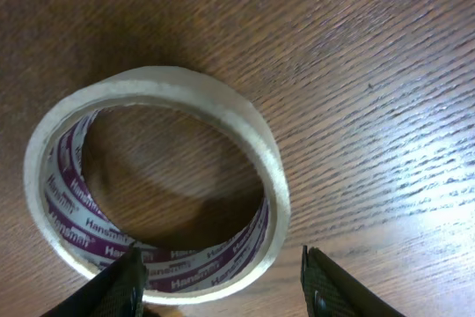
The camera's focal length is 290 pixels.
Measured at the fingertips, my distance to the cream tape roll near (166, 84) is 60 millimeters.
